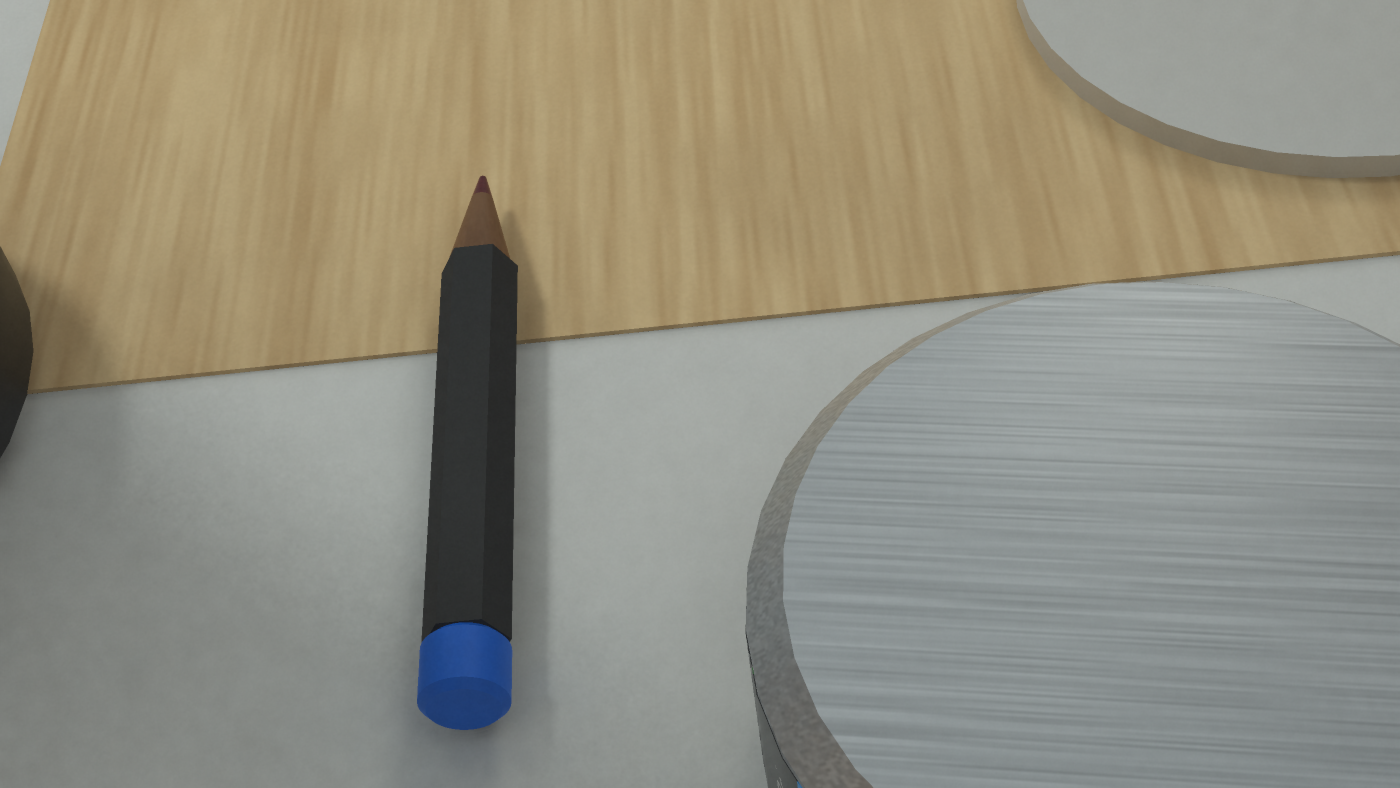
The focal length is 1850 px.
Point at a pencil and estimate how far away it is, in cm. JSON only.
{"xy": [472, 482], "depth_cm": 22.7}
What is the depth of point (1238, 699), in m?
0.17
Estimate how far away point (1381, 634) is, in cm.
17.3
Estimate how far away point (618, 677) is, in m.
0.22
